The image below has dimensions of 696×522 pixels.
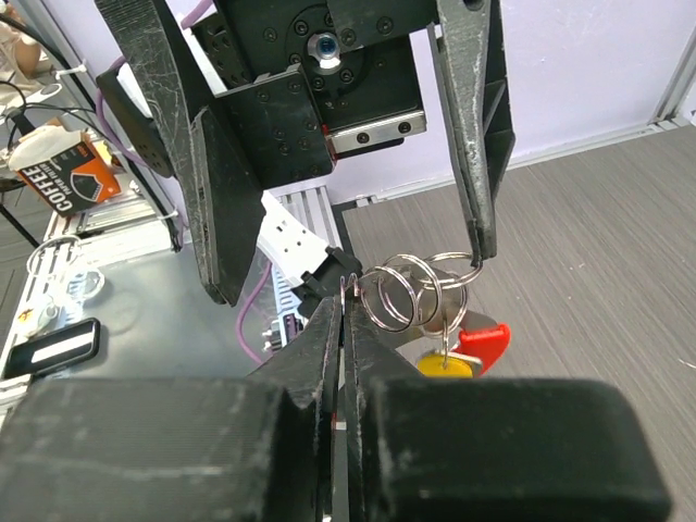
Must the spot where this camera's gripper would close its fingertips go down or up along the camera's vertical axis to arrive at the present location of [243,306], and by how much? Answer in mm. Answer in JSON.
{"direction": "down", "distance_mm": 56}

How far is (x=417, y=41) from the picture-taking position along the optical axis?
67.8 cm

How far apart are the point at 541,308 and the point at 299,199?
46.9 centimetres

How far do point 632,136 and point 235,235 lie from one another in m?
0.921

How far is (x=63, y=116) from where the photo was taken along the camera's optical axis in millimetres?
605

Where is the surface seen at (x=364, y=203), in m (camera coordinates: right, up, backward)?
(0.030, 0.109, -0.826)

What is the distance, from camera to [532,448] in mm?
31

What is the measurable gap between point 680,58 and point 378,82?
2.919 feet

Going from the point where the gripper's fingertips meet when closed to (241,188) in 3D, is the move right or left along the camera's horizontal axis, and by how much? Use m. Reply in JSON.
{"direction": "left", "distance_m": 0.043}

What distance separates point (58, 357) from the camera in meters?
0.670

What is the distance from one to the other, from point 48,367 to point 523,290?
0.745 m

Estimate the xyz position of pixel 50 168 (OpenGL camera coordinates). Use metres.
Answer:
(-0.587, 0.182, -0.827)

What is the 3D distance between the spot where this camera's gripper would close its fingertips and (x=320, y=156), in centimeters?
8.5

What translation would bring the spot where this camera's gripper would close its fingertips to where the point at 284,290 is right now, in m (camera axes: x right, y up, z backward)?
(-0.104, -0.032, -0.549)

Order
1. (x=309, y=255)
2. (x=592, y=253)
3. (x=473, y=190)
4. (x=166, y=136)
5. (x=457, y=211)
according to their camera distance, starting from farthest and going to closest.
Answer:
(x=457, y=211), (x=592, y=253), (x=309, y=255), (x=166, y=136), (x=473, y=190)

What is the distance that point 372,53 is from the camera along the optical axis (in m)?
0.184

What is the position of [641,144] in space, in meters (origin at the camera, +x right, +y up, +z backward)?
(0.556, 0.222, -0.804)

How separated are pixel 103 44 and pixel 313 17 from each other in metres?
0.539

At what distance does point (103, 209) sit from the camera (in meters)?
0.905

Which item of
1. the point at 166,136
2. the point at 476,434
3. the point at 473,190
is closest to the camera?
the point at 476,434

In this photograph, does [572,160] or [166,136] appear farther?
[572,160]

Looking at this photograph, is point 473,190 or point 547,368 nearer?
point 473,190

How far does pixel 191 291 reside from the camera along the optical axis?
2.392 feet

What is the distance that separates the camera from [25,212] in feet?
6.997

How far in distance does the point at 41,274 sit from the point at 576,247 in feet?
3.100

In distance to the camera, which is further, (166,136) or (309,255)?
(309,255)

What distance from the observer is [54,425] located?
32mm
